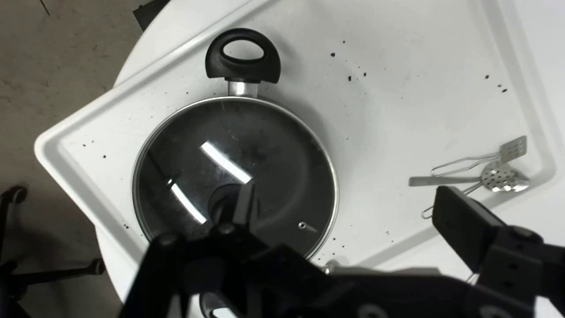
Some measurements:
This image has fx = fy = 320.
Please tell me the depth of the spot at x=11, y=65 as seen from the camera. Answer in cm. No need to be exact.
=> approximately 123 cm
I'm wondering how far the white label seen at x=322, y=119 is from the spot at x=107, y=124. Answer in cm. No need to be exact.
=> white label not found
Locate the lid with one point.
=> x=273, y=128
